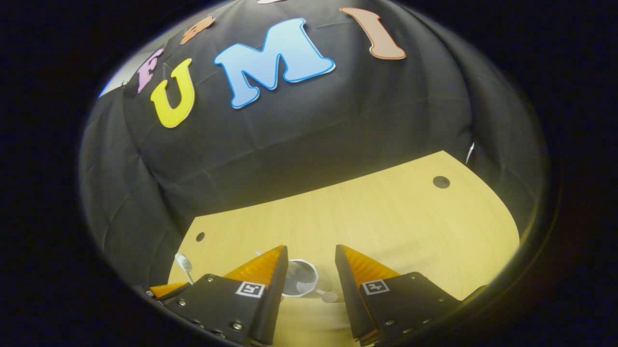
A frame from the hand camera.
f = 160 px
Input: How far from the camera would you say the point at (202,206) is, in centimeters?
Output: ~70.8 centimeters
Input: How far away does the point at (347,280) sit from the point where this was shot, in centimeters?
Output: ~9.2 centimeters
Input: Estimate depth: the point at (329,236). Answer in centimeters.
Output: ~33.1 centimeters
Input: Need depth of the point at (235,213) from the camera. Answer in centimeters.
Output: ~51.7 centimeters
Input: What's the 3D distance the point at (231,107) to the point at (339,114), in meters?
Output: ~0.325 meters
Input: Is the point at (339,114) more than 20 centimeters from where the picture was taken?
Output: yes
